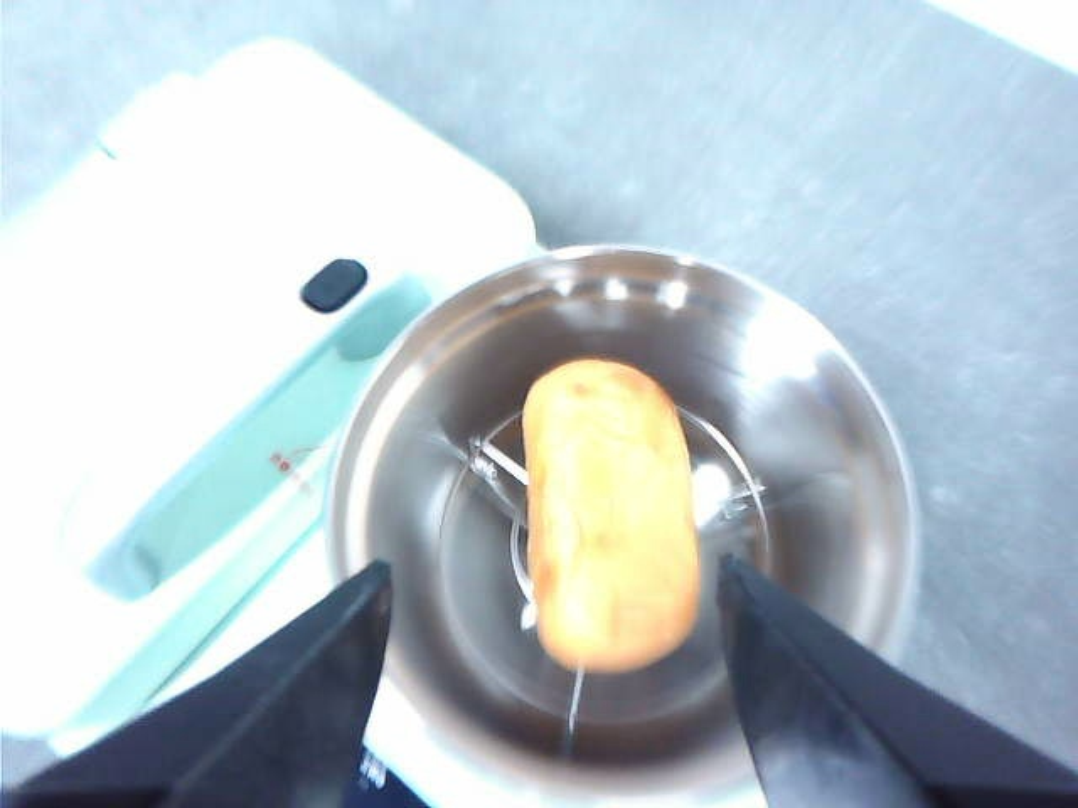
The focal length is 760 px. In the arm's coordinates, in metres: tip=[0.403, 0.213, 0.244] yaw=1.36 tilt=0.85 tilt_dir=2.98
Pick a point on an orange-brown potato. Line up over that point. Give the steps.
Orange-brown potato: at (610, 510)
Going straight down, the gripper lands at: (570, 667)
Error right in the picture ≈ 0.010 m
Error up in the picture ≈ 0.038 m
Picture right, in the arm's axes = (cos(yaw), sin(yaw)) = (cos(1.36), sin(1.36)) = (0.209, 0.978)
Picture up, in the arm's axes = (-sin(yaw), cos(yaw)) = (-0.978, 0.209)
Move = error right * picture right + error up * picture up = 0.010 * (0.209, 0.978) + 0.038 * (-0.978, 0.209) = (-0.035, 0.018) m
Target = tip + move = (0.403, 0.213) + (-0.035, 0.018) = (0.368, 0.231) m
Length of the move = sqrt((-0.035)^2 + 0.018^2) = 0.039 m
Lined up already (within 0.02 m)? 0.039 >= 0.02, so no
